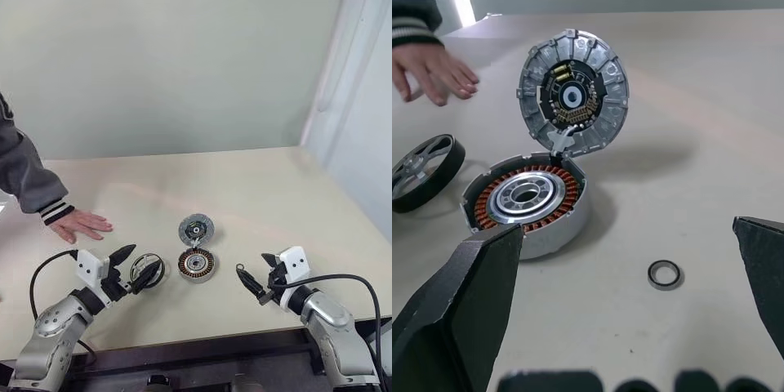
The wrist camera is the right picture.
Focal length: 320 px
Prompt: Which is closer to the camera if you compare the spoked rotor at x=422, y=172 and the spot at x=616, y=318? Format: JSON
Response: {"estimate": "spot at x=616, y=318"}

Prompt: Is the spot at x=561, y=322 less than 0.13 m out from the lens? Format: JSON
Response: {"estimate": false}

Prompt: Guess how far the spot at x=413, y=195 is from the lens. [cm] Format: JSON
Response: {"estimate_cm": 25.0}

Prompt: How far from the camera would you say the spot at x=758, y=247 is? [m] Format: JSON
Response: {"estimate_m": 0.090}

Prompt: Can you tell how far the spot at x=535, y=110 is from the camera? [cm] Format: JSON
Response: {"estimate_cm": 25.1}

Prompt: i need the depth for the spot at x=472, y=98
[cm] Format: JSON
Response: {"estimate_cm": 45.6}

